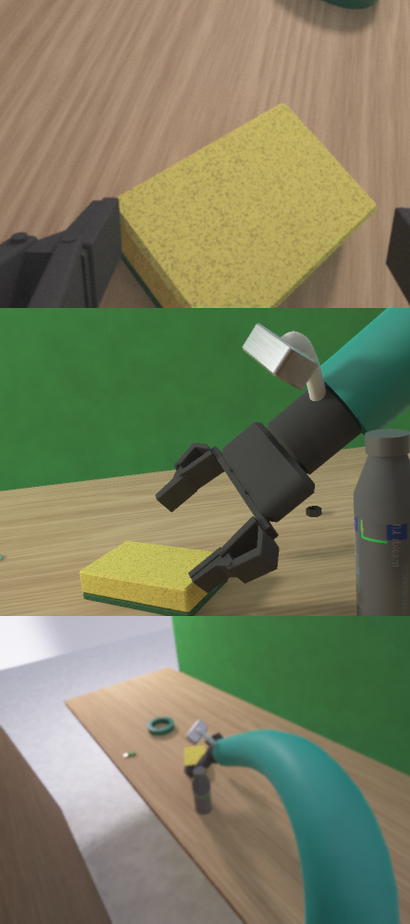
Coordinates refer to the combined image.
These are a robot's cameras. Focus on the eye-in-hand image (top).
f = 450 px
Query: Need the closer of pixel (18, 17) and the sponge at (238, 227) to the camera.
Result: That's the sponge at (238, 227).
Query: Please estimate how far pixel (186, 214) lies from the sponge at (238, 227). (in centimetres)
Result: Just about 2.3 centimetres.
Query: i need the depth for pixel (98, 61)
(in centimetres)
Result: It's 24.7 centimetres away.
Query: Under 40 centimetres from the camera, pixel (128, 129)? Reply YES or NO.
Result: YES.
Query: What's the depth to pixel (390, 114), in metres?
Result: Pixel (390, 114) sits about 0.305 metres away.
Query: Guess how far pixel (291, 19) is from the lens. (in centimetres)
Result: Looks like 32.4 centimetres.
